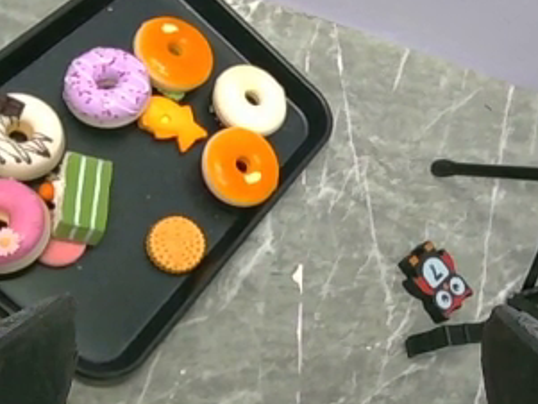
A case fits the black tray at (x=131, y=303) snugly. Would there be room to spare if the white donut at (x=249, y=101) were put in it instead? Answer in JSON. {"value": "yes"}
Is a small cleared corner of the counter enough for the white donut if it's enough for the black tray at (x=131, y=303)? Answer in JSON. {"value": "yes"}
